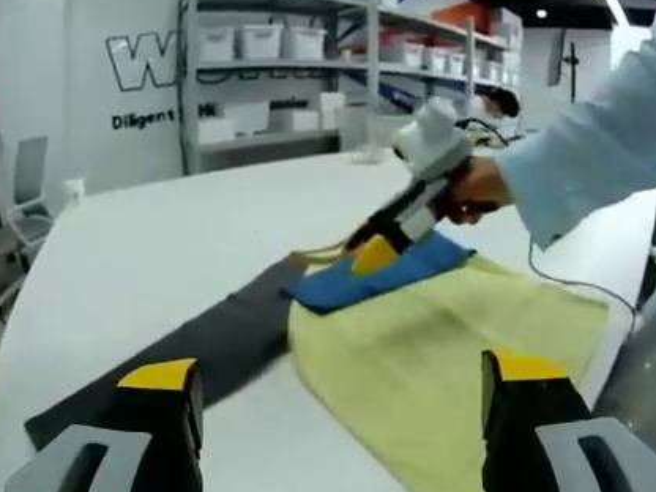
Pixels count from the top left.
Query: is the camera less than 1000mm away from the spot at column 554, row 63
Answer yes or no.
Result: no
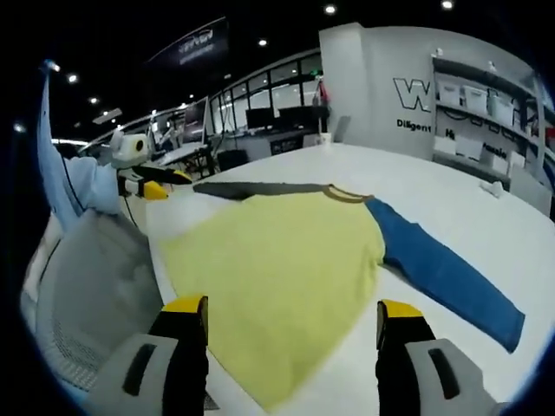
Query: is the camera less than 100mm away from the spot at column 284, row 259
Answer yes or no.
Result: no
